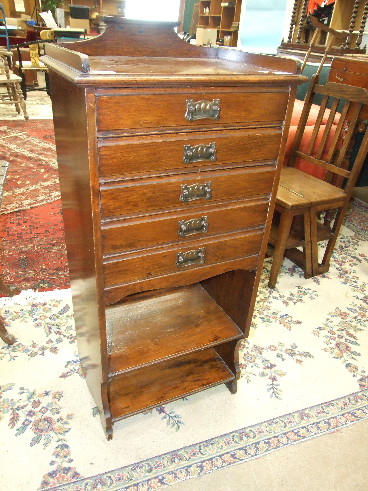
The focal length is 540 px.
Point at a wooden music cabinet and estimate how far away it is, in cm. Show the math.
Position in the image: (166, 205)
Endpoints: (154, 406), (172, 23)
Size in pixels = sqrt((172 - 154)^2 + (406 - 23)^2) = 383 px
Physical size: about 99.8 cm
Distance = focal length * physical size / size in pixels = 540 * 99.8 / 383 = 140.7 cm
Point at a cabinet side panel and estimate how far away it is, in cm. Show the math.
Position in the image: (81, 225)
Endpoints: (69, 82), (103, 426)
Size in pixels = sqrt((103 - 69)^2 + (426 - 82)^2) = 346 px
Physical size: about 89.9 cm
Distance = focal length * physical size / size in pixels = 540 * 89.9 / 346 = 140.3 cm
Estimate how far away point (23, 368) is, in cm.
187.7
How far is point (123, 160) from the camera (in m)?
1.244
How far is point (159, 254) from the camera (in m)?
1.408
